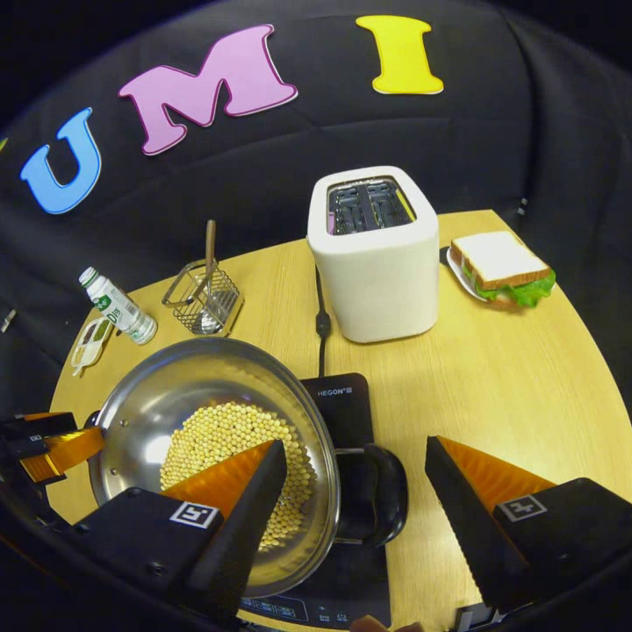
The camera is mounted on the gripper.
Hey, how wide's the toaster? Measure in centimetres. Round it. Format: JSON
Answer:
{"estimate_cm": 11}
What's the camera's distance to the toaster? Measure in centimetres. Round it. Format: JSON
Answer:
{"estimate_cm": 23}
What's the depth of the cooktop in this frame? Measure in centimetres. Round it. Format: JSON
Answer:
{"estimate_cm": 24}
